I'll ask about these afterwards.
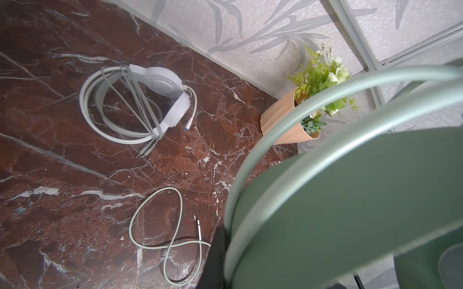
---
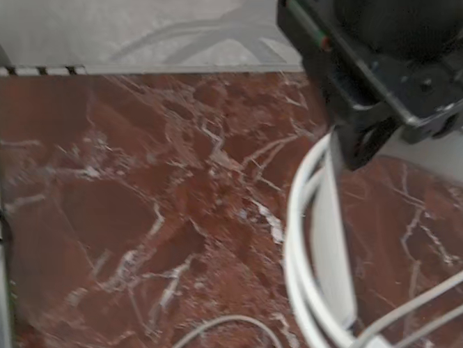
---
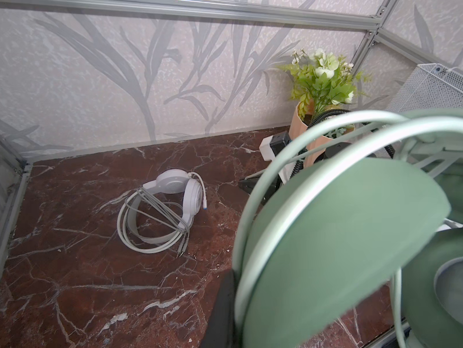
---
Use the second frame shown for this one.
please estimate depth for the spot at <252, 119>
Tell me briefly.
Roughly 56.9 centimetres.
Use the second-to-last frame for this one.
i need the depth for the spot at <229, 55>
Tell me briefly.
Depth: 69.8 centimetres.
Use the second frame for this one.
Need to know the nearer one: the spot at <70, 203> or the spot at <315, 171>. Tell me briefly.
The spot at <315, 171>.
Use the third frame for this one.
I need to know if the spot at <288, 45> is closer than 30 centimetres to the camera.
no
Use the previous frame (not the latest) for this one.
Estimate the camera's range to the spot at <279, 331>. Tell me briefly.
Close to 40.3 centimetres.
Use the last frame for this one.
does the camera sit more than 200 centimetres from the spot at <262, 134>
no
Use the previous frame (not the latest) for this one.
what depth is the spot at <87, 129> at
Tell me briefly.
51.3 centimetres or so.
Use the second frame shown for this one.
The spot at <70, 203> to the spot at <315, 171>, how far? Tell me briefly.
Roughly 28.2 centimetres.
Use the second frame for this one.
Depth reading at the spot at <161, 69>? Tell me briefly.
Roughly 59.6 centimetres.
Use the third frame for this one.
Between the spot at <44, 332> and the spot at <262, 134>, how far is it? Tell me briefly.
Looks like 78.4 centimetres.
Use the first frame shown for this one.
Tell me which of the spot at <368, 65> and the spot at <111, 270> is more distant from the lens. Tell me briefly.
The spot at <368, 65>.
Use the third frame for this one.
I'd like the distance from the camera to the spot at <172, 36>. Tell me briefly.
About 53.1 centimetres.
